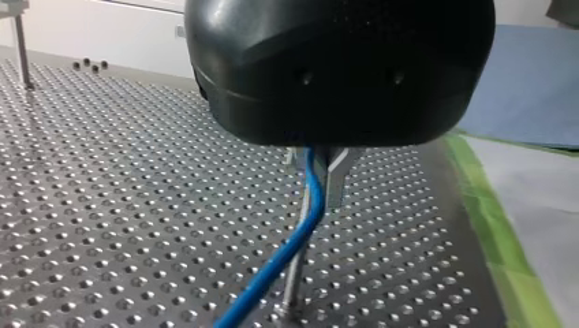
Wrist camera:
How far is the thin post at pixel (294,280) from where the picture was taken? Tell me briefly. -> Roughly 10.1 inches from the viewpoint.
In terms of distance to the camera, which is greater: the spot at (541,208) or the spot at (93,181)? Answer in a sentence. -> The more distant is the spot at (541,208).
Distance of the spot at (264,176) from the lens? Tell me briefly. -> Approximately 16.7 inches.
